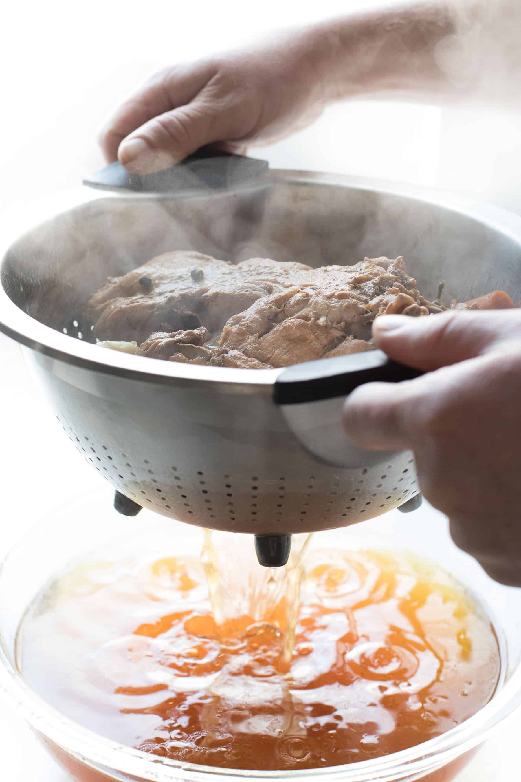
Question: Whats the length of the black colander handle at pixel x=185, y=173
Measure in centimeters. Just the number.
Answer: 10.5

